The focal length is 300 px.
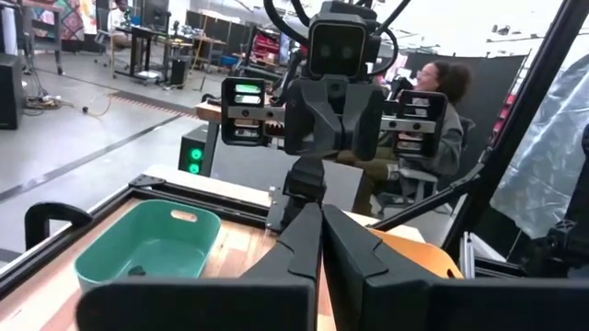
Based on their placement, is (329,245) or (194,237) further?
(194,237)

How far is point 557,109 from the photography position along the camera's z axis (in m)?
2.141

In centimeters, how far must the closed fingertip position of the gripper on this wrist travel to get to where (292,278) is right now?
5.3

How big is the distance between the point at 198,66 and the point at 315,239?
20.157ft

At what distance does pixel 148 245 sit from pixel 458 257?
64.0 centimetres

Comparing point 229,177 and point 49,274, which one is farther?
point 229,177

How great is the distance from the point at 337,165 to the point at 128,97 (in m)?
4.217

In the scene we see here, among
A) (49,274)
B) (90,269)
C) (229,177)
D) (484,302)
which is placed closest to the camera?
(484,302)

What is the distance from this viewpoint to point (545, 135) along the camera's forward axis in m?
2.182

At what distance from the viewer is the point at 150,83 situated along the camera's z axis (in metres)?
5.460

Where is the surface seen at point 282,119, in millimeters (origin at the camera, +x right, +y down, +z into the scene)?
(-12, -41, 255)

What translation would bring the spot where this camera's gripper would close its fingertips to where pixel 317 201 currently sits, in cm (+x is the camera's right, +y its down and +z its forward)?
(3.6, 5.4, 53.5)

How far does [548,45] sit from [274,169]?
1.261 meters

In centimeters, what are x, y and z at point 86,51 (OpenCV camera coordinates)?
(-384.8, -214.9, 541.8)

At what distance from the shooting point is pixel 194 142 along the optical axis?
2191 mm

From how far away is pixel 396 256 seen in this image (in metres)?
0.067

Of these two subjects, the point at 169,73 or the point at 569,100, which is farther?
the point at 169,73

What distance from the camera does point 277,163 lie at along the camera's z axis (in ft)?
5.289

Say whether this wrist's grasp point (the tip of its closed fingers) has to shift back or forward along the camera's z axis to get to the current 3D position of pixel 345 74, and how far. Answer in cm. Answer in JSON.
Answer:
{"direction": "forward", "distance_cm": 15.0}

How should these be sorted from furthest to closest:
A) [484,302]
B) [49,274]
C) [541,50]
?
[541,50] > [49,274] > [484,302]

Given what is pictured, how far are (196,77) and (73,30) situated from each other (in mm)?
2146

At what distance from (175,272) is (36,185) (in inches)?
89.56

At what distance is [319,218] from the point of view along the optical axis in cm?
8.9

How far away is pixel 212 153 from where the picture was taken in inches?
70.56

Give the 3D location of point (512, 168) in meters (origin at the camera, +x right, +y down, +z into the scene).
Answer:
(1.775, 0.007, 2.429)

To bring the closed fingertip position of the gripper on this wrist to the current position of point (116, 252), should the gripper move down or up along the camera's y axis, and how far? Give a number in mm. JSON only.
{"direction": "down", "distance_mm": 109}

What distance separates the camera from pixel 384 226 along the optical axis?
0.661 m
